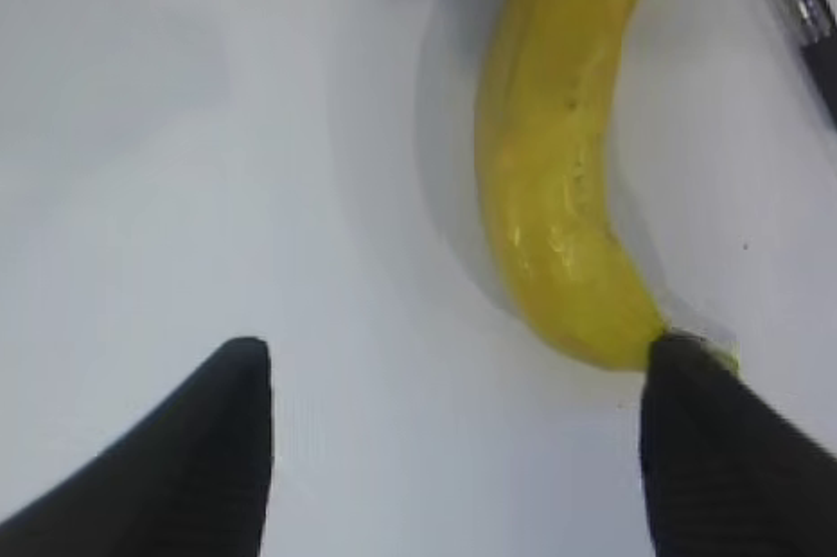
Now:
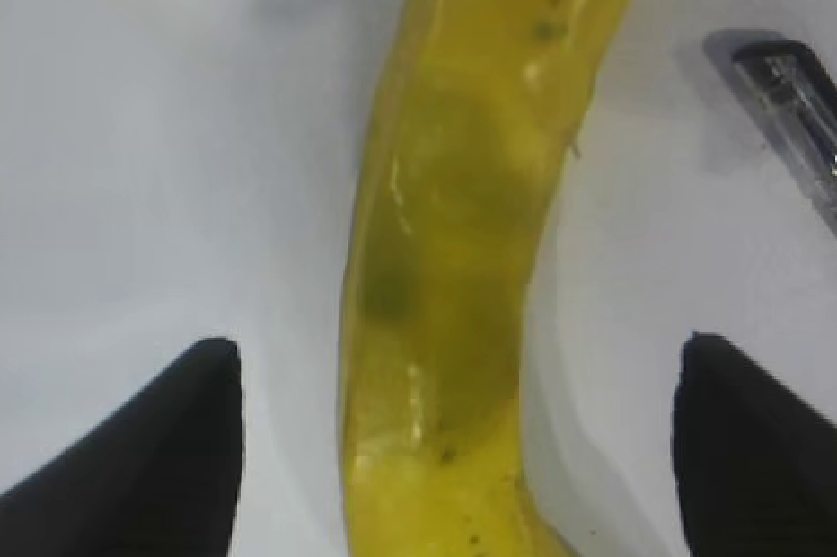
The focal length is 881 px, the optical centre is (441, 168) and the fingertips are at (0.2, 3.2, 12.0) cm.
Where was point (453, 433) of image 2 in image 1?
[578, 90]
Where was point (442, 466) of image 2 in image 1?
[568, 110]
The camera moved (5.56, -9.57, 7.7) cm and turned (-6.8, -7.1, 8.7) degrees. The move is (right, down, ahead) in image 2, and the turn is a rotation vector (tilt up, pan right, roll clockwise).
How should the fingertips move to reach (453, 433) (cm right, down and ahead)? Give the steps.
Match in image 1: (578, 90)
Lens distortion: small
With the camera's turn undone = (578, 90) rotated by (6.8, 7.1, -8.7) degrees = (674, -50)
Parallax in y = -50 - 433 = -483 px
Pixels from centre = -50 - 168 = -218 px
Depth = (focal length · move down - pixels from centre · move ahead) / parallax = (881 · (-9.57) - (-218) · 7.7) / (-483) = (-8431.17 - (-1678.6)) / (-483) = -6752.57 / (-483) = 14.0 cm
Right of the camera = (x - centre x) · depth / focal length = (453 - 441) · 14.0 / 881 = 0.2 cm
Down from the camera = (y - centre y) · depth / focal length = (433 - 168) · 14.0 / 881 = 4.2 cm
Offset = (right, down, depth) - fingertips = (0.2, 4.2, 14.0) - (0.2, 3.2, 12.0) = (0.0, 1.0, 2.0) cm
Is that point where the fingertips would close? maybe
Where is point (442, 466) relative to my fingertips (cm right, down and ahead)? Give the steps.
Match in image 1: (568, 110)
Lens distortion: small
With the camera's turn undone = (568, 110) rotated by (6.8, 7.1, -8.7) degrees = (666, -27)
Parallax in y = -27 - 466 = -493 px
Pixels from centre = -27 - 168 = -195 px
Depth = (focal length · move down - pixels from centre · move ahead) / parallax = (881 · (-9.57) - (-195) · 7.7) / (-493) = (-8431.17 - (-1501.5)) / (-493) = -6929.67 / (-493) = 14.1 cm
Right of the camera = (x - centre x) · depth / focal length = (442 - 441) · 14.1 / 881 = 0.0 cm
Down from the camera = (y - centre y) · depth / focal length = (466 - 168) · 14.1 / 881 = 4.8 cm
Offset = (right, down, depth) - fingertips = (0.0, 4.8, 14.1) - (0.2, 3.2, 12.0) = (-0.2, 1.6, 2.1) cm
Is that point where the fingertips would close? no
